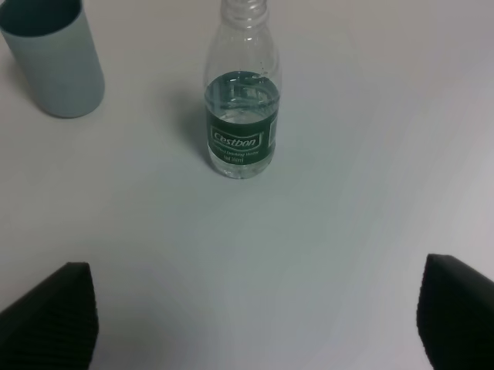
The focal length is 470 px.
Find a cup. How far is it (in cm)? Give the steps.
Position in the image: (55, 66)
Endpoints: (19, 65), (93, 43)
Span in pixels = sqrt((93 - 19)^2 + (65 - 43)^2) = 77 px
Physical span ≈ 6.4 cm
Depth = focal length * physical span / span in pixels = 470 * 6.4 / 77 = 39.1 cm
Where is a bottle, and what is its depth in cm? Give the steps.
Position in the image: (241, 116)
Endpoints: (204, 89), (280, 89)
Span in pixels = 280 - 204 = 76 px
Physical span ≈ 5.7 cm
Depth = focal length * physical span / span in pixels = 470 * 5.7 / 76 = 35.2 cm
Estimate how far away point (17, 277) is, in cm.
36.1
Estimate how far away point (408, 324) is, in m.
0.353
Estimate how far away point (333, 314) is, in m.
0.354
